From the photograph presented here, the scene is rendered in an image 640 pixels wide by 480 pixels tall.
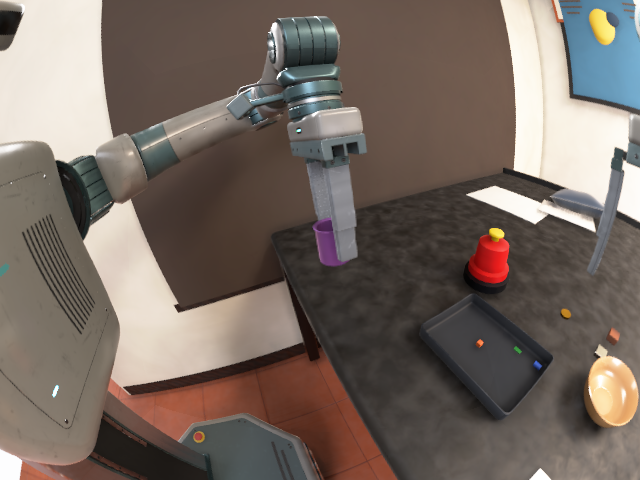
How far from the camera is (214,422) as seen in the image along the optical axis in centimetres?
65.4

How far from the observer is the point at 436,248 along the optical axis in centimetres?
63.2

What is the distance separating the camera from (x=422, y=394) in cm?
29.4

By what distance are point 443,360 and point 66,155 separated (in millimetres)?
1181

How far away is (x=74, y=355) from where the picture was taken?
13.5cm

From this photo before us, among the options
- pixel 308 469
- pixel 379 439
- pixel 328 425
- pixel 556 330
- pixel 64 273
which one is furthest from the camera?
pixel 328 425

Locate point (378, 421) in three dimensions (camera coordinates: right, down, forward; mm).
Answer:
(83, 257, 272)

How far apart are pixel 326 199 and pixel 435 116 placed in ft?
3.032

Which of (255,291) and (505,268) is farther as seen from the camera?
(255,291)

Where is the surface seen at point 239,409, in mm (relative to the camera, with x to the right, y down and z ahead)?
(-386, 812, 930)

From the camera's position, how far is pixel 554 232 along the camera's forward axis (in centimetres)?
57.8

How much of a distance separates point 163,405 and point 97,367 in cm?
121.7

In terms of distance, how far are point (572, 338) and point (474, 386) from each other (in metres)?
0.275

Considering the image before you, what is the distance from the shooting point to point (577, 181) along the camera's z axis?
115.6 centimetres

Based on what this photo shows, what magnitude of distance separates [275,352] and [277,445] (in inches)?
22.55

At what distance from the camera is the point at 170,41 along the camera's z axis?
47.6cm

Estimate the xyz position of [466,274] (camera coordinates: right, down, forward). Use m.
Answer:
(0.331, 0.078, 0.479)

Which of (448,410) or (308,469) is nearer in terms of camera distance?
(448,410)

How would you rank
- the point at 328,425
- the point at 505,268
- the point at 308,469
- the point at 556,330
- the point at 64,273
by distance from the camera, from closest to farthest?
1. the point at 64,273
2. the point at 556,330
3. the point at 505,268
4. the point at 308,469
5. the point at 328,425

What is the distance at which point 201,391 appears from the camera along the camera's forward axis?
1.016 meters

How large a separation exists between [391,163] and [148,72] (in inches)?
37.55

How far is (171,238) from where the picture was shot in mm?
742

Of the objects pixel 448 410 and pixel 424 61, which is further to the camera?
pixel 424 61
